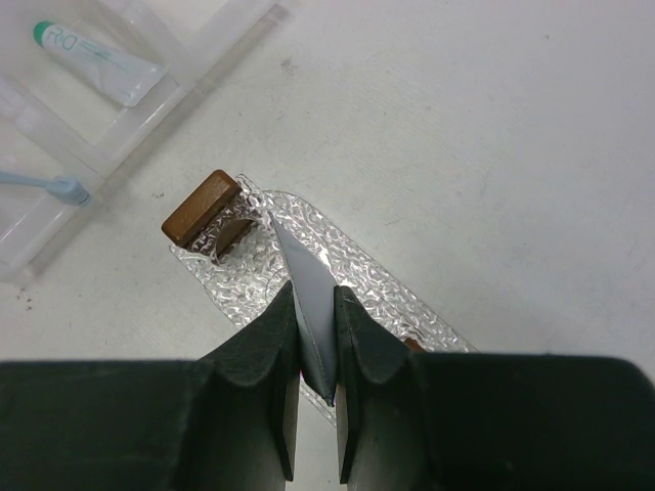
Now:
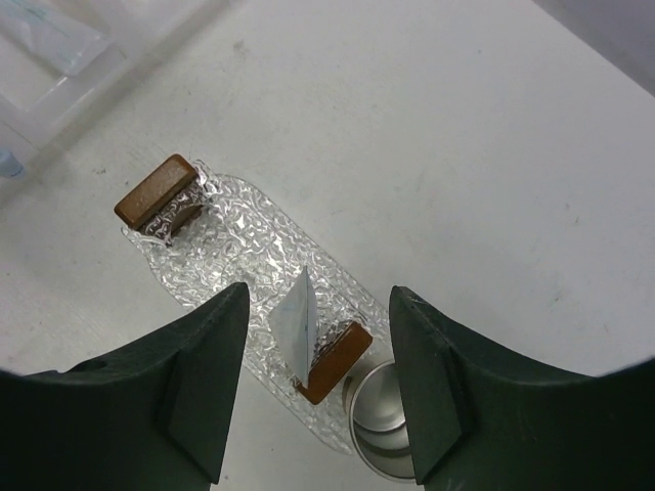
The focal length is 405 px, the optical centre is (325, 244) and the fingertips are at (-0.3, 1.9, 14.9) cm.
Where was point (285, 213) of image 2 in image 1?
[336, 226]
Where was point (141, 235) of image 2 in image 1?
[187, 252]
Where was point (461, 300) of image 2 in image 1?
[540, 315]
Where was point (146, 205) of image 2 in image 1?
[191, 221]
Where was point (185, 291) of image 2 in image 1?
[230, 307]
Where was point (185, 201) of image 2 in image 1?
[229, 215]
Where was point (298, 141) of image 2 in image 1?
[348, 151]
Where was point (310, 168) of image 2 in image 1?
[362, 178]
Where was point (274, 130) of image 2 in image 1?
[323, 142]
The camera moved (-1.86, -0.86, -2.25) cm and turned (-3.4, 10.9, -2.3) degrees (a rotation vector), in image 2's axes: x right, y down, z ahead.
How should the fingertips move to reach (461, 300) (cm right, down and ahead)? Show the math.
In image 1: (540, 315)
Lens distortion: small, but the shift is too small to rely on once the turn is undone
Estimated depth ≈ 36.5 cm
Right of the camera = (x − centre x) × depth ÷ focal length = (461 − 325) × 36.5 ÷ 405 = 12.3 cm
Down from the camera = (y − centre y) × depth ÷ focal length = (300 − 244) × 36.5 ÷ 405 = 5.0 cm
From the fingertips = (right, down, depth) − fingertips = (12.3, 5.0, 36.5) − (-0.3, 1.9, 14.9) = (12.6, 3.1, 21.6) cm
Would the fingertips close on that exact spot? no
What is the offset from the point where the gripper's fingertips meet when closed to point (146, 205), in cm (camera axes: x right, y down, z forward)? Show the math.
In image 1: (191, 221)
Lens distortion: small
Without the rotation = (191, 221) rotated by (3.4, -10.9, 2.3) degrees = (99, 186)
Disparity in x = 99 − 146 = -47 px
Pixels from centre = 99 − 325 = -226 px
Depth = (focal length × move right − pixels from centre × move ahead) ÷ disparity = (405 × (-1.86) − (-226) × (-2.25)) ÷ (-47) = (-753.3 − 508.5) ÷ (-47) = -1261.8 ÷ (-47) = 26.8 cm
Right of the camera = (x − centre x) × depth ÷ focal length = (146 − 325) × 26.8 ÷ 405 = -11.8 cm
Down from the camera = (y − centre y) × depth ÷ focal length = (205 − 244) × 26.8 ÷ 405 = -2.6 cm
From the fingertips = (right, down, depth) − fingertips = (-11.8, -2.6, 26.8) − (-0.3, 1.9, 14.9) = (-11.5, -4.5, 11.9) cm
Would the fingertips close on that exact spot? no
